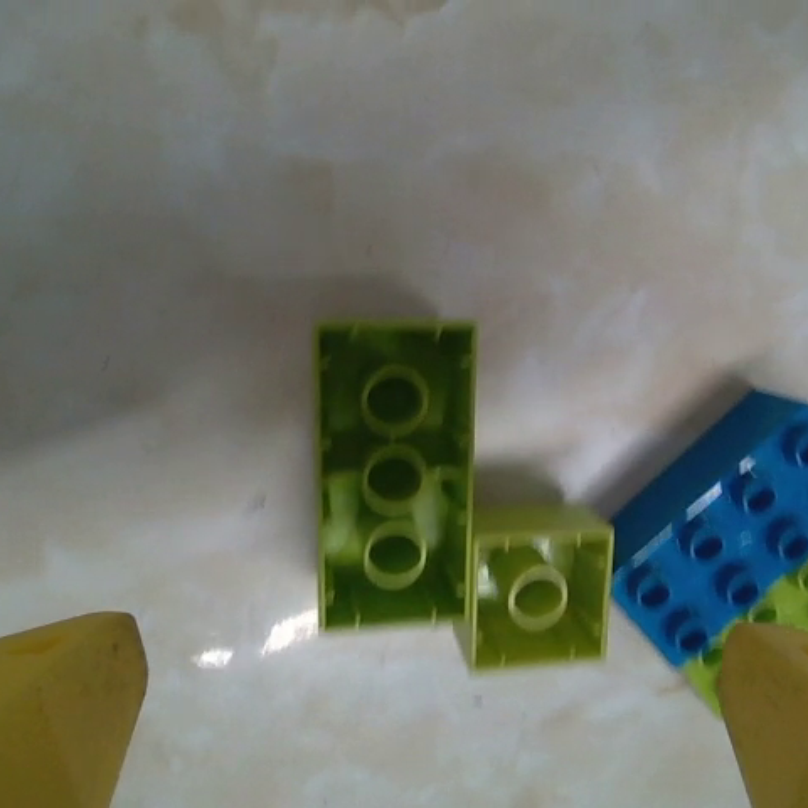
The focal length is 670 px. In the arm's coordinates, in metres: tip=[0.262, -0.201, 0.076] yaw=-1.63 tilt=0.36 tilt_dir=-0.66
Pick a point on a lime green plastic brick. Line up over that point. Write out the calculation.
Lime green plastic brick: pixel (396, 379)
Spot straight below the gripper: (389, 542)
Gap right in the picture: about 0.002 m
Gap up in the picture: about 0.033 m
Picture right, in the arm's axes = (cos(yaw), sin(yaw)) = (cos(-1.63), sin(-1.63)) = (-0.059, -0.998)
Picture up, in the arm's axes = (-sin(yaw), cos(yaw)) = (0.998, -0.059)
Move = gap right * picture right + gap up * picture up = 0.002 * (-0.059, -0.998) + 0.033 * (0.998, -0.059) = (0.033, -0.004) m
Goal = tip + move = (0.262, -0.201) + (0.033, -0.004) = (0.295, -0.205) m
Distance to move = sqrt(0.033^2 + (-0.004)^2) = 0.033 m
Already lined up (within 0.02 m)? 0.033 >= 0.02, so no
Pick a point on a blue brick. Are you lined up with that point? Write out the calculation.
Blue brick: pixel (733, 517)
Spot straight below the gripper: (389, 542)
Gap right in the picture: about 0.080 m
Gap up in the picture: about 0.000 m
Picture right, in the arm's axes = (cos(yaw), sin(yaw)) = (cos(-1.63), sin(-1.63)) = (-0.059, -0.998)
Picture up, in the arm's axes = (-sin(yaw), cos(yaw)) = (0.998, -0.059)
Move = gap right * picture right + gap up * picture up = 0.080 * (-0.059, -0.998) + 0.000 * (0.998, -0.059) = (-0.005, -0.080) m
Goal = tip + move = (0.262, -0.201) + (-0.005, -0.080) = (0.257, -0.281) m
Distance to move = sqrt((-0.005)^2 + (-0.080)^2) = 0.080 m
Lined up (within 0.02 m)? 0.080 >= 0.02, so no
